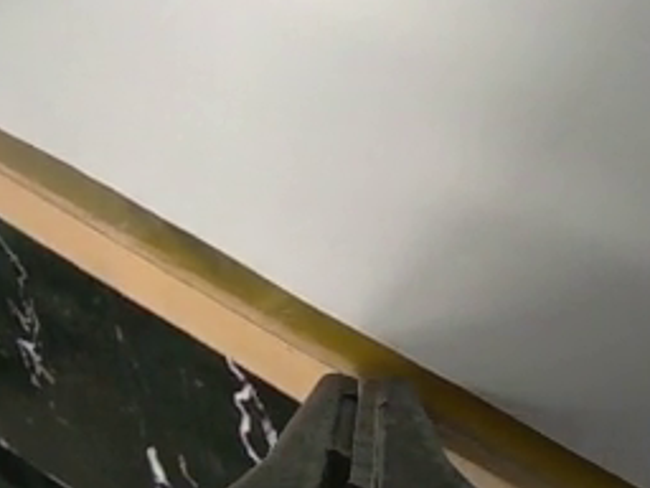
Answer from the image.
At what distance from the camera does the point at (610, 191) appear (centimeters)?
The camera is 12.2 centimeters from the point at (610, 191).
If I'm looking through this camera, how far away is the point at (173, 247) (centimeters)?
It's roughly 17.6 centimeters from the lens.
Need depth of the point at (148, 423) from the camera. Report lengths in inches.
Approximately 10.2 inches.
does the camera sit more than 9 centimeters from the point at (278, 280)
Yep.
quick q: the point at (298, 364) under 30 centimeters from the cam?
Yep.
